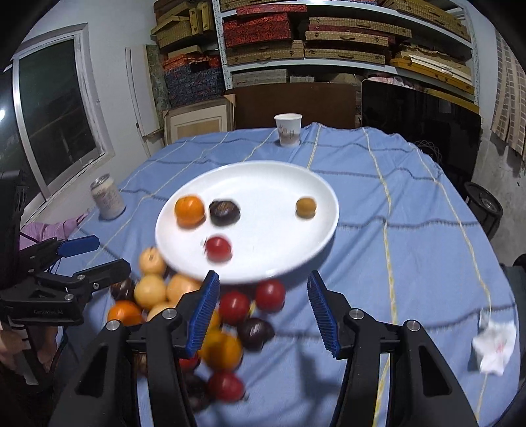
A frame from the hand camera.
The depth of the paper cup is 47.7cm.
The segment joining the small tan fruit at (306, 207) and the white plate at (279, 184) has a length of 9.0cm.
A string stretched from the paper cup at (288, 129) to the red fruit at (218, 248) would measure 38.7cm.
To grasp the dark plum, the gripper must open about 4.2cm.
